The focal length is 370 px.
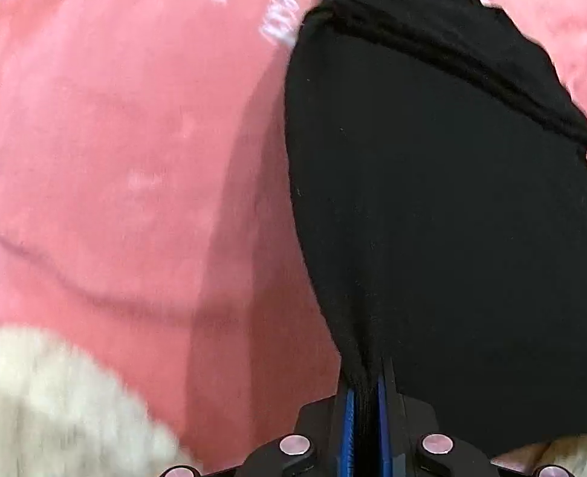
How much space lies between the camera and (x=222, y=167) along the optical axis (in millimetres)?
236

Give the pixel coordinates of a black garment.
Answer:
[445, 211]

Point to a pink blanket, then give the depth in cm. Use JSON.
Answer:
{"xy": [95, 145], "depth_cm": 22.5}

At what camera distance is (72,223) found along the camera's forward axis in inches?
8.26

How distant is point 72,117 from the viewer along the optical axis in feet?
0.749

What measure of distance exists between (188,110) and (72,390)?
0.620 ft

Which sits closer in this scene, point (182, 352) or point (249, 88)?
point (182, 352)

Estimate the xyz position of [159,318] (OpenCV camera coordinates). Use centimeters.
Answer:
(-8.0, 4.4, 20.7)

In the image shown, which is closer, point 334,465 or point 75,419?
point 334,465

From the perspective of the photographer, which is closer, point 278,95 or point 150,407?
point 150,407

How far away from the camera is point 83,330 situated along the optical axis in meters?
0.194

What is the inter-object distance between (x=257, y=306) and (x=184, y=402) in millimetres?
73

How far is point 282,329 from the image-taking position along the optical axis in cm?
22.1

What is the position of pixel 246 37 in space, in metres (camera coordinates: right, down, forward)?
(-0.045, -0.160, 0.269)

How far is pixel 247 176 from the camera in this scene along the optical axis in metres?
0.238

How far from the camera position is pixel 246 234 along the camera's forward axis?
22.8cm

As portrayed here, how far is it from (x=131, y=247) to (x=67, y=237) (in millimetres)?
47

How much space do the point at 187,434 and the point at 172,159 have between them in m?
0.166

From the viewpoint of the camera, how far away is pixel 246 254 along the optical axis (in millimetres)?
226
